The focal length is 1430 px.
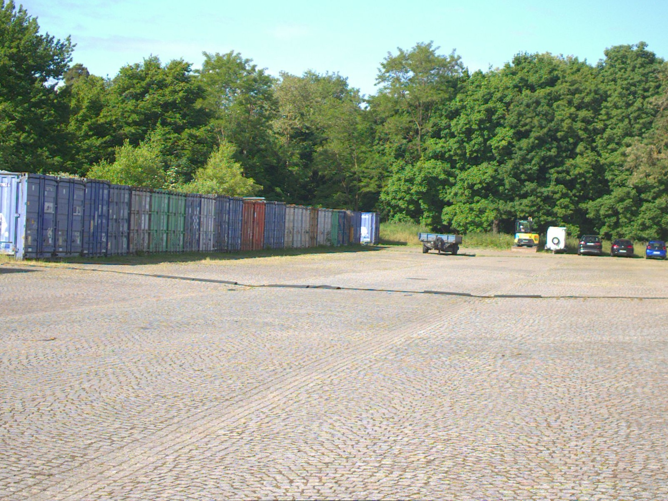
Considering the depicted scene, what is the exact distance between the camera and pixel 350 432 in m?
11.2

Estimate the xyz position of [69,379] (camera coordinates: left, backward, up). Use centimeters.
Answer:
(253, -1363, -122)

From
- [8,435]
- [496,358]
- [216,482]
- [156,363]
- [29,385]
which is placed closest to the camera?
[216,482]

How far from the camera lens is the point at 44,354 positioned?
1580 centimetres

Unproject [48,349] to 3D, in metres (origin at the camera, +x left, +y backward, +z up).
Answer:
(3.27, -16.34, -1.13)

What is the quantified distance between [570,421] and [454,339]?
9284 millimetres

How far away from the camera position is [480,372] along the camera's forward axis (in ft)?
52.0

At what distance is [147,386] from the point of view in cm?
1339

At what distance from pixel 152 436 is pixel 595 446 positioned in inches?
130

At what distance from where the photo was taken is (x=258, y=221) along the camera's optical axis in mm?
69558

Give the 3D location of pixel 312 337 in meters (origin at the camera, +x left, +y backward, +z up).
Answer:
(0.30, -20.15, -1.21)

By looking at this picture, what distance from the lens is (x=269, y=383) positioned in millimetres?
14361

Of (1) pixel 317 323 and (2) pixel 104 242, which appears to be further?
(2) pixel 104 242

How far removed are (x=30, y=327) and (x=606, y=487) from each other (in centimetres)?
1240

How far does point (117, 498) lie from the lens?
8.29 metres

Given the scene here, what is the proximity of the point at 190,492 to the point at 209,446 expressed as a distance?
1.83 m

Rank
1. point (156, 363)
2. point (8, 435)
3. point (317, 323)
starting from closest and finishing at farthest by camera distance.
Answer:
point (8, 435) < point (156, 363) < point (317, 323)

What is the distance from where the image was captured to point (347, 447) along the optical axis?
1027 cm

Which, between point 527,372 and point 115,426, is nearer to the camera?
point 115,426

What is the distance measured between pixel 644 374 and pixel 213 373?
15.8ft

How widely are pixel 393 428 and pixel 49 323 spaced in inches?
395

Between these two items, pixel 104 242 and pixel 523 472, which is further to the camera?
pixel 104 242

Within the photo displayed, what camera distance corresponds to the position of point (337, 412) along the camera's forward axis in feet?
40.7
